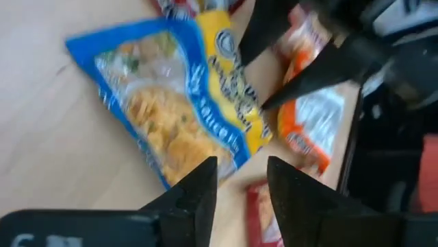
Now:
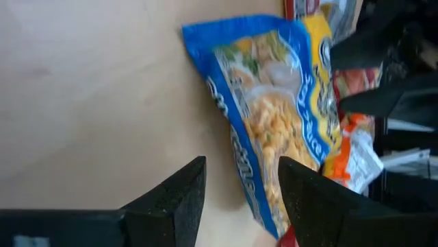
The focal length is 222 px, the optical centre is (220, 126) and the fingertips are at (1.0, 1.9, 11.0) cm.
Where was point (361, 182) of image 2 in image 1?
[322, 125]
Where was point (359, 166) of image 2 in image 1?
[314, 110]
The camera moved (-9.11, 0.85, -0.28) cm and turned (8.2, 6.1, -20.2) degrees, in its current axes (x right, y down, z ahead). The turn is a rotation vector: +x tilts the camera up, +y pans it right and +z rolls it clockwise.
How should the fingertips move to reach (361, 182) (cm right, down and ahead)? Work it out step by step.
Match in image 1: (322, 125)
Lens distortion: small
Corrected for the turn = (322, 125) rotated by (-8.2, -6.1, 20.2) degrees = (286, 186)
Shift in x = 286 - 361 = -75 px
Pixels from centre = 286 - 220 = 66 px
Depth = (focal length · move right - pixels from centre · move ahead) / shift = (222 · (-9.11) - 66 · (-0.28)) / (-75) = (-2022.42 - (-18.48)) / (-75) = -2003.94 / (-75) = 26.7 cm
Right of the camera ≈ 17.1 cm
Down from the camera ≈ 6.9 cm
From the fingertips = (right, down, depth) - fingertips = (17.1, 6.9, 26.7) - (1.0, 1.9, 11.0) = (16.1, 5.0, 15.7) cm
Would closing now pinch that exact spot? no
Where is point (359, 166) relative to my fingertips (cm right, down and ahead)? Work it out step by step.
Match in image 1: (314, 110)
Lens distortion: small
Corrected for the turn = (314, 110) rotated by (-8.2, -6.1, 20.2) degrees = (283, 170)
Shift in x = 283 - 359 = -76 px
Pixels from centre = 283 - 220 = 63 px
Depth = (focal length · move right - pixels from centre · move ahead) / shift = (222 · (-9.11) - 63 · (-0.28)) / (-76) = (-2022.42 - (-17.64)) / (-76) = -2004.78 / (-76) = 26.4 cm
Right of the camera = (x - centre x) · depth / focal length = (359 - 220) · 26.4 / 222 = 16.5 cm
Down from the camera = (y - centre y) · depth / focal length = (166 - 126) · 26.4 / 222 = 4.8 cm
From the fingertips = (right, down, depth) - fingertips = (16.5, 4.8, 26.4) - (1.0, 1.9, 11.0) = (15.5, 2.9, 15.4) cm
Would closing now pinch that exact spot? no
